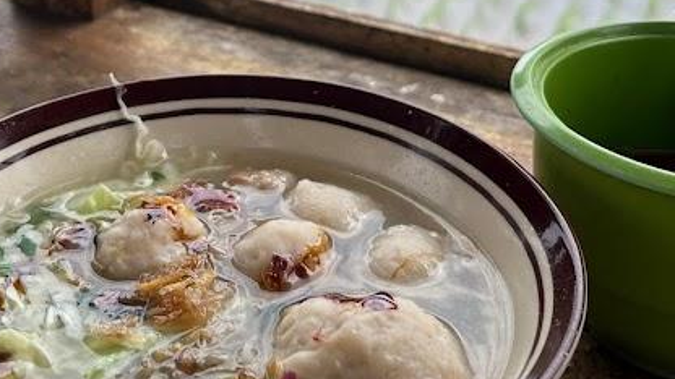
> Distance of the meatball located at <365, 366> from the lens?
About 470 millimetres from the camera.
